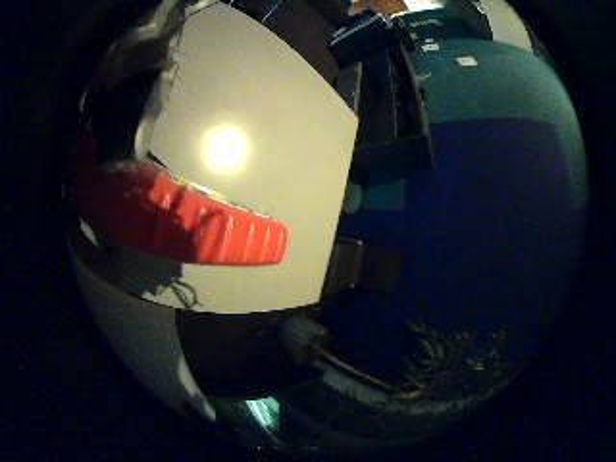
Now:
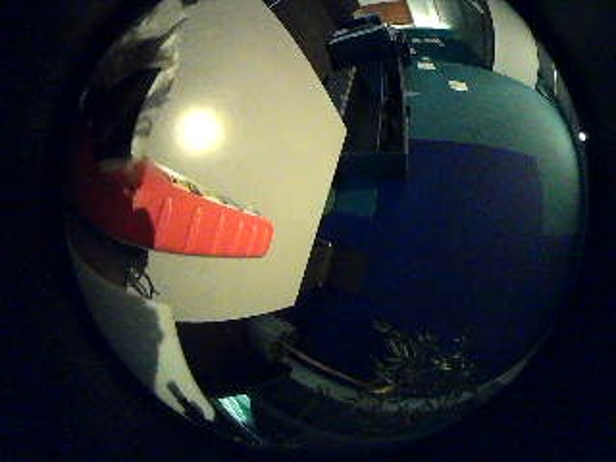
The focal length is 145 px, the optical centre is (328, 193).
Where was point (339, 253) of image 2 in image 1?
[369, 251]
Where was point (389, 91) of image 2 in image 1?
[399, 78]
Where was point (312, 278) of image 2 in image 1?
[343, 278]
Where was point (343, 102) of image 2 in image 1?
[355, 98]
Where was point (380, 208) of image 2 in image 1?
[408, 200]
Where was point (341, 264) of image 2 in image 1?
[372, 262]
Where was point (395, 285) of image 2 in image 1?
[431, 281]
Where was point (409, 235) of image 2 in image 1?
[441, 225]
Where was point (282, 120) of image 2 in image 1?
[284, 115]
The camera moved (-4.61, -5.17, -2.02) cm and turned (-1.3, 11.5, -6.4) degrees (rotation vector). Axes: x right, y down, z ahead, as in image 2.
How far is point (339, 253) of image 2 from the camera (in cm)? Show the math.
Match in image 1: (369, 251)
Lens distortion: small
With the camera's turn undone = (369, 251) rotated by (1.3, -11.5, 6.4) degrees = (333, 248)
Shift in x = 333 − 339 = -6 px, too small to triangulate
Depth ≈ 139.5 cm
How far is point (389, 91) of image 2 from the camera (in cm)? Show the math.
Match in image 1: (399, 78)
Lens distortion: too large to triangulate
Depth ≈ 146.5 cm
